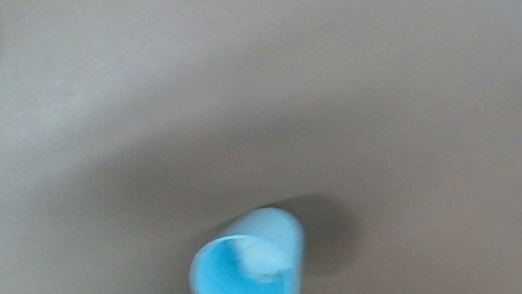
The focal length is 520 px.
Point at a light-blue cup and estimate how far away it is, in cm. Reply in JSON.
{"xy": [244, 274], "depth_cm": 42.4}
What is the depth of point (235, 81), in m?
0.428
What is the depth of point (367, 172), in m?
0.432
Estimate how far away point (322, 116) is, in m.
0.426
